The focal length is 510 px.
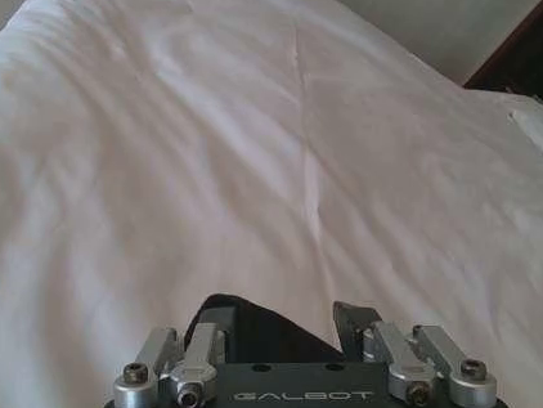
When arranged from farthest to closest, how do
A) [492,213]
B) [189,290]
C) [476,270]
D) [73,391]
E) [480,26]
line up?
[480,26] > [492,213] > [476,270] > [189,290] > [73,391]

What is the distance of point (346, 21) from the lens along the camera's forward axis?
3.479 ft

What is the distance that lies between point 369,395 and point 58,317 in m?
0.181

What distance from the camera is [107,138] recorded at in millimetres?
374

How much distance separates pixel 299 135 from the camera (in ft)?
1.727

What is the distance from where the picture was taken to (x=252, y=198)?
1.369 feet

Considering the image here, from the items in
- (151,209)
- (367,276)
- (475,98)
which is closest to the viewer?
(151,209)

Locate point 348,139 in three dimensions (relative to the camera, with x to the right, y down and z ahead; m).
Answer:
(0.090, -0.076, 0.599)

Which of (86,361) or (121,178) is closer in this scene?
(86,361)

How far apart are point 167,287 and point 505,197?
25.64 inches

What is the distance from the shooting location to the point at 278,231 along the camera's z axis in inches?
15.66

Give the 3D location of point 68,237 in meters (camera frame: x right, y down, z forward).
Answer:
(-0.116, 0.019, 0.289)

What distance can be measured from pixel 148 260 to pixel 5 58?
0.694 feet

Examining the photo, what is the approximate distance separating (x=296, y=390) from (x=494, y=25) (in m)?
3.661

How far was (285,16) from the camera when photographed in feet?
2.679

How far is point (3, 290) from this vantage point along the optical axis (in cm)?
24.7

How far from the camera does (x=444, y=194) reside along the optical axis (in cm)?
65.9

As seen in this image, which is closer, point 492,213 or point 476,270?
point 476,270

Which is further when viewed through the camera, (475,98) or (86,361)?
(475,98)

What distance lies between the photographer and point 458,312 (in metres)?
0.472

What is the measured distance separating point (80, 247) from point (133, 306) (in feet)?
0.153

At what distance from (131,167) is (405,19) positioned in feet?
10.602

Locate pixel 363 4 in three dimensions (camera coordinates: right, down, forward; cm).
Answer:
(56.9, -123.8, 315.2)
